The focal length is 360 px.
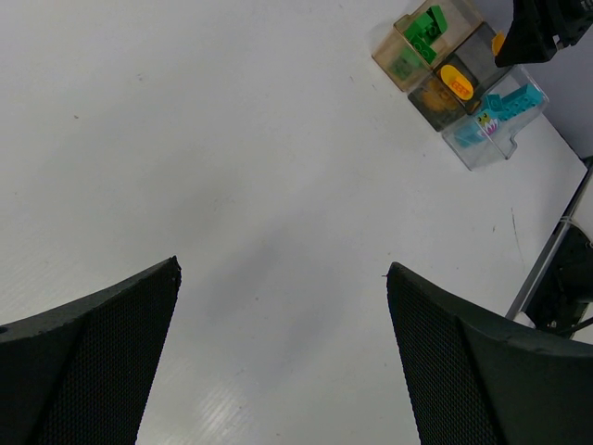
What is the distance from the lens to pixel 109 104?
0.390 meters

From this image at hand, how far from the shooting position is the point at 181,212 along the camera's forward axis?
0.393m

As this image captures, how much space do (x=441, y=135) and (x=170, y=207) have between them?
408 millimetres

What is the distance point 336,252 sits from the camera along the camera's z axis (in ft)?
1.468

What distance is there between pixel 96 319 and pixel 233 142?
14.28 inches

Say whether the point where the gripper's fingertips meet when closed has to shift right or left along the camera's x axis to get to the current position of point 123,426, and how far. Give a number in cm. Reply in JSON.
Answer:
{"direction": "left", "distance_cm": 4.4}

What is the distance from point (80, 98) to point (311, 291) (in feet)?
1.080

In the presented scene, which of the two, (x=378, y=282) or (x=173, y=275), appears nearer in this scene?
(x=173, y=275)

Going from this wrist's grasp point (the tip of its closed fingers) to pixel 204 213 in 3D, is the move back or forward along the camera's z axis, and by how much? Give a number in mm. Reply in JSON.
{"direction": "forward", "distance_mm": 252}

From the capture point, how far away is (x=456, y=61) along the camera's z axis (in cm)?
59.2

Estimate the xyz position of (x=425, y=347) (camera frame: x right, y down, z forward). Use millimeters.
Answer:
(37, 35, 103)

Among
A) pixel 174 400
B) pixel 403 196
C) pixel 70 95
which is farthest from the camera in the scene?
pixel 403 196

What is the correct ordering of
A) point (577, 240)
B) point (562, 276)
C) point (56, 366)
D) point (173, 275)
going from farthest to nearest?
point (577, 240)
point (562, 276)
point (173, 275)
point (56, 366)

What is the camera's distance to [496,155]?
1.644ft

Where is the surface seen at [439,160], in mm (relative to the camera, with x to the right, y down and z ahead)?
(215, -95, 538)

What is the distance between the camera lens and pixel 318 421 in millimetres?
397

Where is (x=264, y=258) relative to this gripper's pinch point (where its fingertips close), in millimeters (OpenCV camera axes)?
(-29, 20, 265)

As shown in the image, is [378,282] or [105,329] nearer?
[105,329]

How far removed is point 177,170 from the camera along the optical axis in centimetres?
40.1

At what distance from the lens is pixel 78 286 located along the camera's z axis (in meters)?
0.345

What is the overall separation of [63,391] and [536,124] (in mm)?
766

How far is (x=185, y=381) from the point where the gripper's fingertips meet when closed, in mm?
273

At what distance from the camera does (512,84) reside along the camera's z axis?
22.54 inches

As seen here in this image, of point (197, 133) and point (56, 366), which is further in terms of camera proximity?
point (197, 133)

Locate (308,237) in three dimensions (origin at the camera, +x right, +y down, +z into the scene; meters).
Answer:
(0.015, 0.016, 0.438)

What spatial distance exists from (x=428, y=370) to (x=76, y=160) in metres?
0.388

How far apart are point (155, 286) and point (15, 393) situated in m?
0.062
